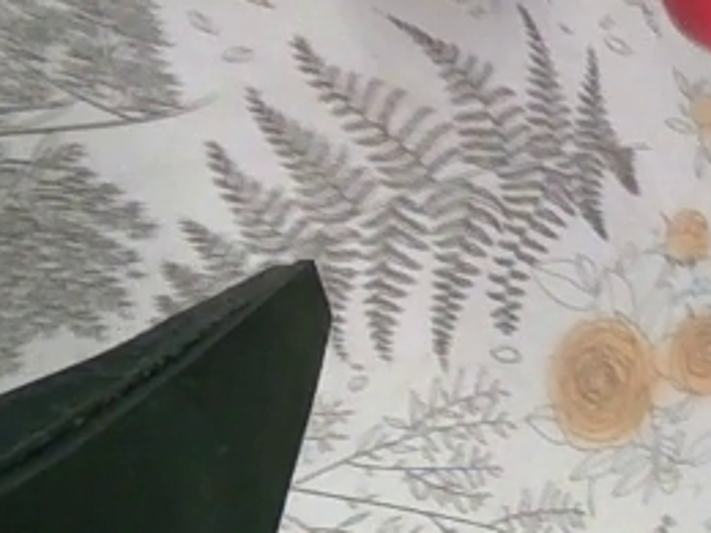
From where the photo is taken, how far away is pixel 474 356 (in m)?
0.354

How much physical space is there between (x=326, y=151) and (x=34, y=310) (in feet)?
0.270

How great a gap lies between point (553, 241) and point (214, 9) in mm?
121

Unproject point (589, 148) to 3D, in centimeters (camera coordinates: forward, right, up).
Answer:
(36.8, 7.4, 3.7)

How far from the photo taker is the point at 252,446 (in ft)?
0.440

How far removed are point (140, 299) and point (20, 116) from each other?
2.08 inches

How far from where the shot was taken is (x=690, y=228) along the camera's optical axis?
38.3 cm

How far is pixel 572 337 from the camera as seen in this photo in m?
0.366

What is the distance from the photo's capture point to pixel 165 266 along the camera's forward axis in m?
0.322

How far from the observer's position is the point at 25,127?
31.0 centimetres

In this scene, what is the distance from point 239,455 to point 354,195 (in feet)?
0.699

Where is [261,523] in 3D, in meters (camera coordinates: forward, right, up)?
(0.138, -0.009, -0.028)

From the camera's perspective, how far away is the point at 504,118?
35.7cm

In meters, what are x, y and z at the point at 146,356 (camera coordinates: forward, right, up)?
(0.118, -0.018, -0.008)

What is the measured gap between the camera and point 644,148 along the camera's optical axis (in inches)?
14.78

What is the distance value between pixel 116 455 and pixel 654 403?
298mm

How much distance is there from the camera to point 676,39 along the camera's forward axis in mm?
380

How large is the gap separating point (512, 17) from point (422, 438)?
5.04 inches
